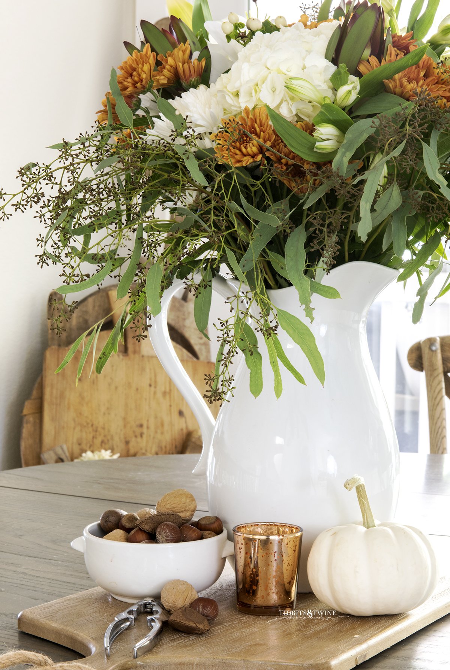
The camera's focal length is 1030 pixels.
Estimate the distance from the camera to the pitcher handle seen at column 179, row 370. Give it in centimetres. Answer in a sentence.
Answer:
The scene depth at the pitcher handle seen at column 179, row 370 is 92.8 cm.
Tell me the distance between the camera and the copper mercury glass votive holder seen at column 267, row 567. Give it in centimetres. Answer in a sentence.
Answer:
The camera is separated from the copper mercury glass votive holder seen at column 267, row 567 by 77.1 cm.
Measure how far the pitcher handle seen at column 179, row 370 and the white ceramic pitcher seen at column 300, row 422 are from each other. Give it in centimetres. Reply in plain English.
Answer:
Straight-line distance, the pitcher handle seen at column 179, row 370 to the white ceramic pitcher seen at column 300, row 422: 14.5 cm.
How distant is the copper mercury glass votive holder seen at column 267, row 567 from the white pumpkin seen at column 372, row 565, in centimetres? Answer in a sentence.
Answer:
The 3D distance between the white pumpkin seen at column 372, row 565 and the copper mercury glass votive holder seen at column 267, row 567 comes to 7.8 cm.
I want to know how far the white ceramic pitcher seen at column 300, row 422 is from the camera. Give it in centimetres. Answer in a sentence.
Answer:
In camera coordinates, the white ceramic pitcher seen at column 300, row 422 has a depth of 83.3 cm.
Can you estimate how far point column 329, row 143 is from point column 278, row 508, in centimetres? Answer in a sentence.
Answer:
The distance separating point column 278, row 508 and point column 329, row 143 is roughly 29.2 cm.
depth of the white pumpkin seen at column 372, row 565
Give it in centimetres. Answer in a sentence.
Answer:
From the lens, the white pumpkin seen at column 372, row 565 is about 75.6 cm away.
